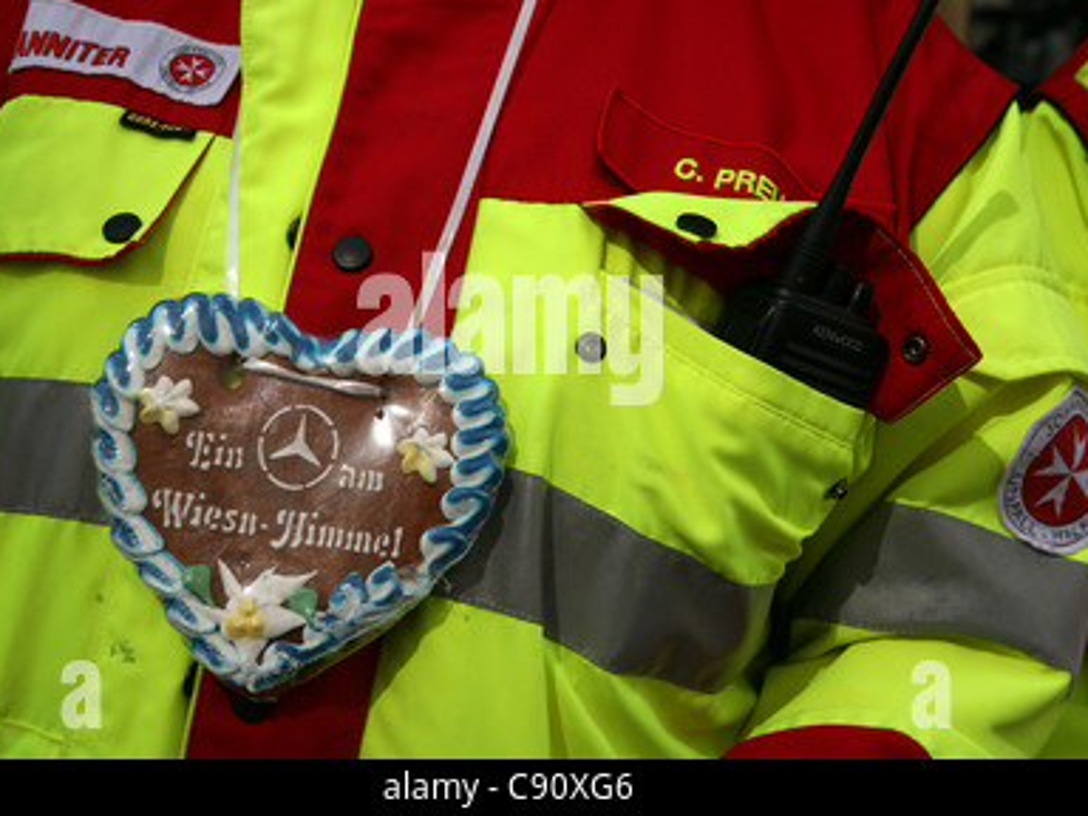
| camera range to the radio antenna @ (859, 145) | 81.6cm |
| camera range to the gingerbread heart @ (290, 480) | 80.2cm |
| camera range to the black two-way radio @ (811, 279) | 82.0cm |
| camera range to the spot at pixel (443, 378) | 79.7cm |
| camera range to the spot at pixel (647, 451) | 81.3cm |
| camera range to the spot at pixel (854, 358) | 81.7cm |
